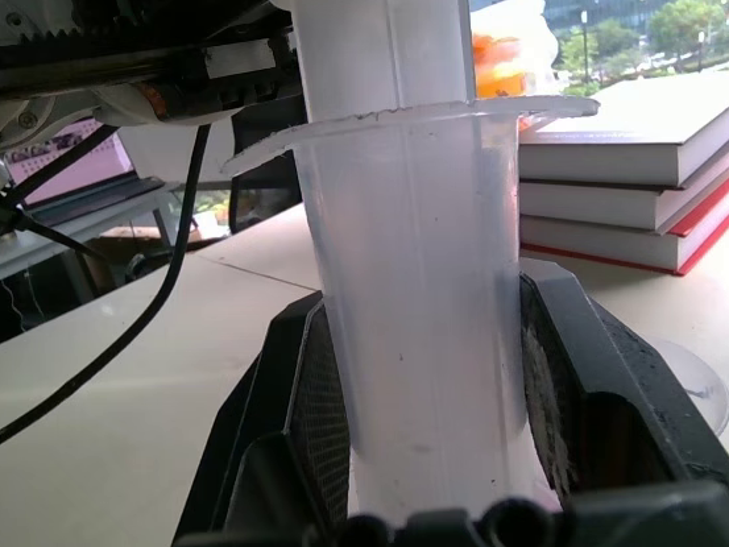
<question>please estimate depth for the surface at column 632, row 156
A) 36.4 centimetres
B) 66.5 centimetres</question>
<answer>A</answer>
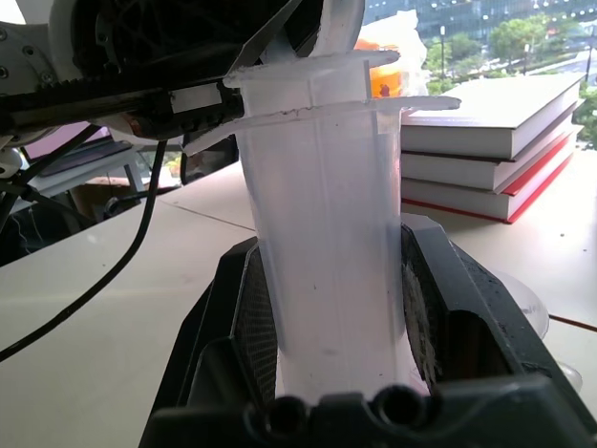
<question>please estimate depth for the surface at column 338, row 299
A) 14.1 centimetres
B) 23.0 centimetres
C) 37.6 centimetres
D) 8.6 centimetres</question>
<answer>D</answer>
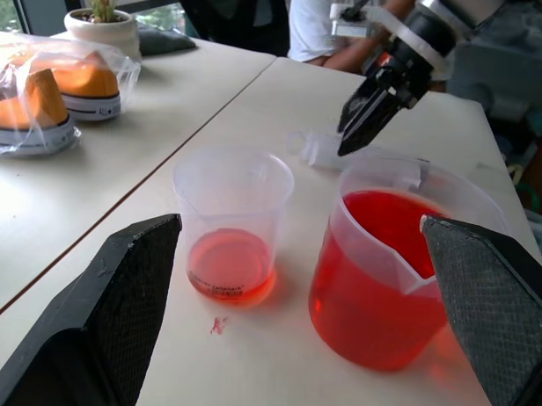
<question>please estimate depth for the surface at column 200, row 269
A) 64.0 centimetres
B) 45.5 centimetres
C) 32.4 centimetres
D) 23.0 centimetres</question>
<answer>D</answer>
